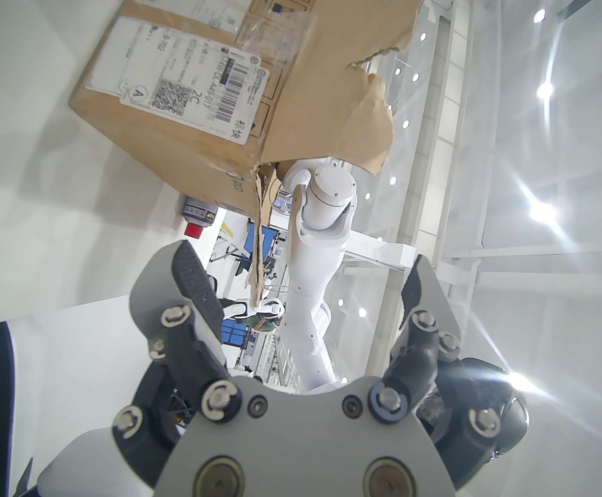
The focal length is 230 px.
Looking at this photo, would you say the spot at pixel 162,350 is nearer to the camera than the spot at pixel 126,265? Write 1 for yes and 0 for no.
1
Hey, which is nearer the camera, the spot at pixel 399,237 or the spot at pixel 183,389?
the spot at pixel 183,389
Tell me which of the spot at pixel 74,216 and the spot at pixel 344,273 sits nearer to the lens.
the spot at pixel 74,216
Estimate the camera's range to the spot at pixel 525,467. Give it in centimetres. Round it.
245 centimeters
